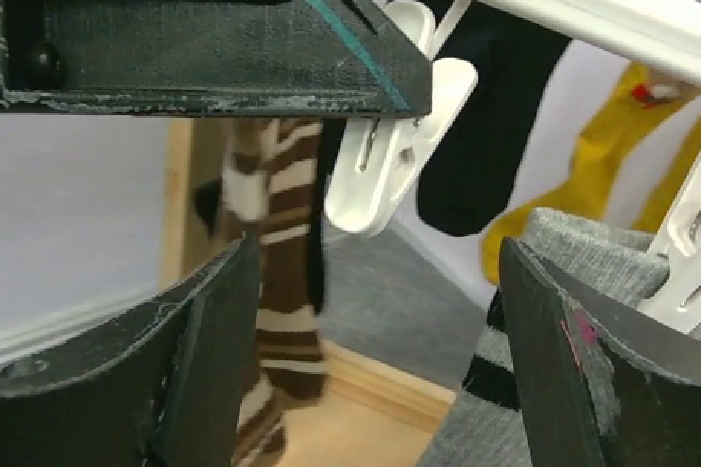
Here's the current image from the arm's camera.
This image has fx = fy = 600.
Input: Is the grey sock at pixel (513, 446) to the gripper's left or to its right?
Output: right
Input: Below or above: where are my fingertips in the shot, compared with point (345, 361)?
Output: above
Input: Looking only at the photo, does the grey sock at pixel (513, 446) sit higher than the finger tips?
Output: no
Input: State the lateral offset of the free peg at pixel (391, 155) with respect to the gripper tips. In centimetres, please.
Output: right: 0.3
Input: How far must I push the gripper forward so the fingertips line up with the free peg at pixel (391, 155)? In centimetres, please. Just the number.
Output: 0.6
